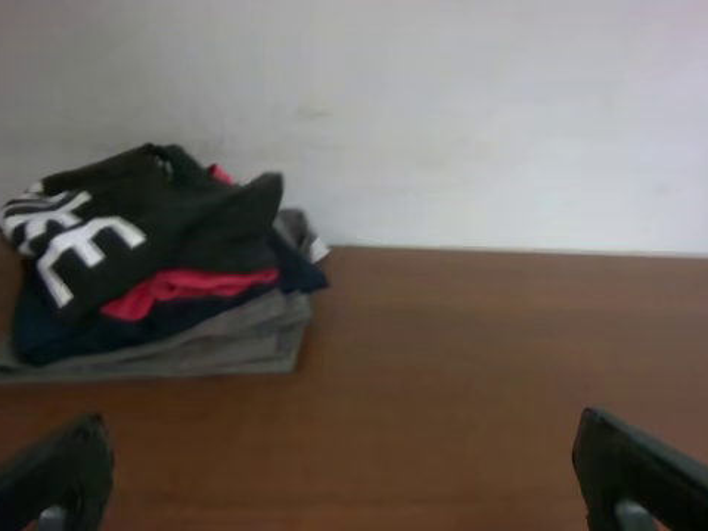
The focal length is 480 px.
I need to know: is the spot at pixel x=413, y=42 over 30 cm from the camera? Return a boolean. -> True
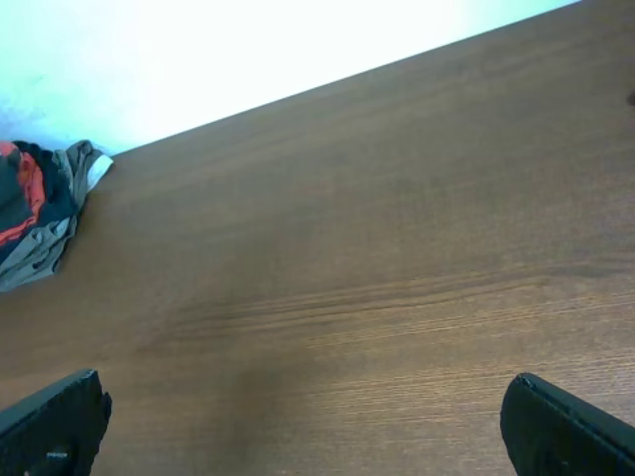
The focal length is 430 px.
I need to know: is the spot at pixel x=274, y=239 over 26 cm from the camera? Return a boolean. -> True
